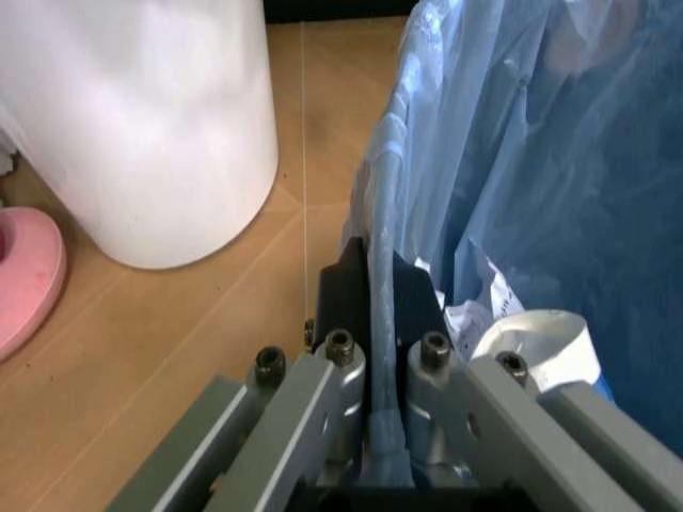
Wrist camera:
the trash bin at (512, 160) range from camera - 8.2in
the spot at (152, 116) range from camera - 14.5in
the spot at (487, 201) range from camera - 8.7in
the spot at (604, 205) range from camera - 7.9in
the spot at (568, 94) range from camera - 7.2in
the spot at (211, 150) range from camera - 17.1in
